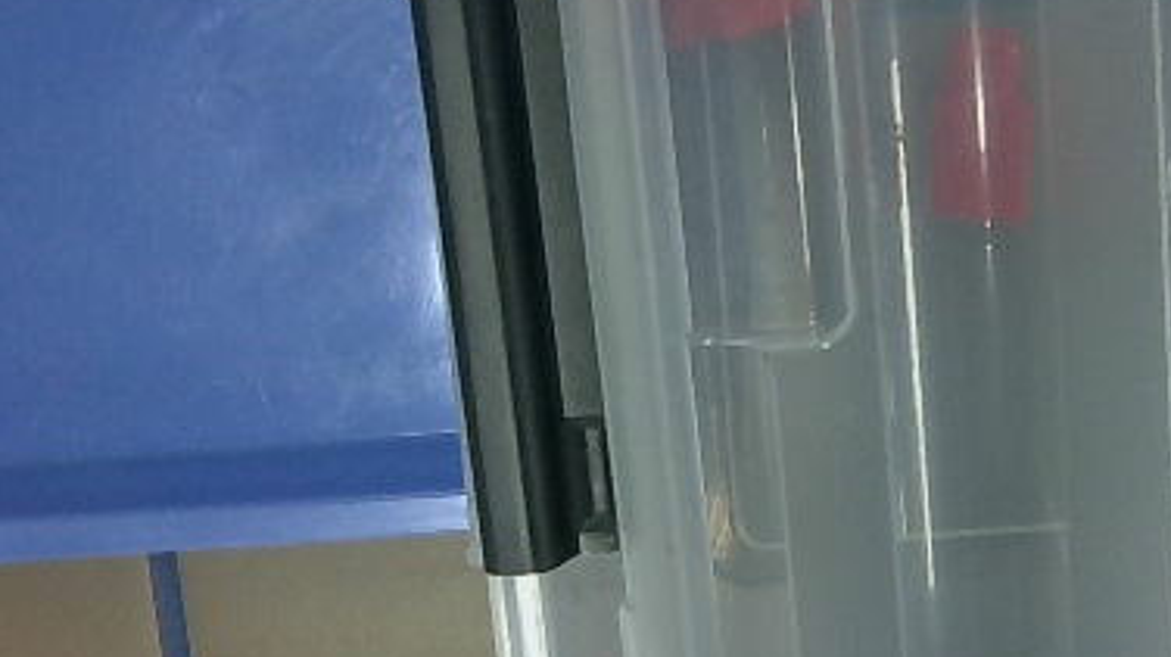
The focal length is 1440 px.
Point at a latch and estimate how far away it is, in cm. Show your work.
Pixel: (490, 122)
Opposite edges: (426, 141), (568, 123)
Apparent size = √((568 - 426)² + (141 - 123)²) = 143 px
Actual size ≈ 2.8 cm
Distance from the camera = focal length × actual size / apparent size = 1440 × 2.8 / 143 = 28.2 cm
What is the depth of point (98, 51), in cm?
45.6
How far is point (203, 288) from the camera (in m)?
0.471
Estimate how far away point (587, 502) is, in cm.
30.6
